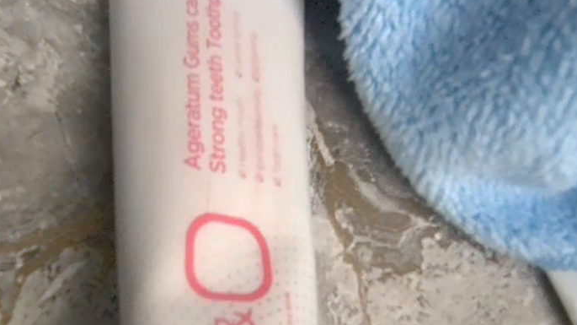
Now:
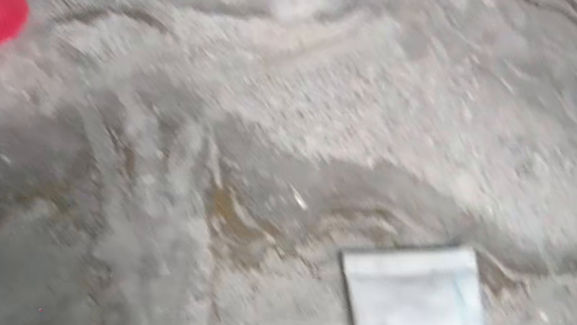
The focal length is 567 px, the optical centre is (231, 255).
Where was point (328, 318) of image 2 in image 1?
[524, 315]
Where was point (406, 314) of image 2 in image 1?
out of view
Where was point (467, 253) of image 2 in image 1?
out of view
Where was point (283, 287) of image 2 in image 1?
[458, 287]
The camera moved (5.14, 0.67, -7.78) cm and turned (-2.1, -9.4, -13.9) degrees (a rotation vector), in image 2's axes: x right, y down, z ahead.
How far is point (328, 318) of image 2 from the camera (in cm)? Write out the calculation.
In image 1: (524, 315)
Lens distortion: small
With the camera's turn undone = (524, 315) rotated by (2.1, 9.4, 13.9) degrees = (627, 387)
Shift in x = 627 - 328 = 299 px
Pixels from centre = 627 - 231 = 396 px
Depth = (focal length × move right - pixels from centre × move ahead) / shift = (567 × 5.14 - 396 × (-7.78)) / 299 = (2914.38 - (-3080.88)) / 299 = 5995.26 / 299 = 20.1 cm
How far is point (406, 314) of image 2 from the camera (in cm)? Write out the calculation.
In image 1: out of view, so can't triangulate
Depth ≈ 19.5 cm
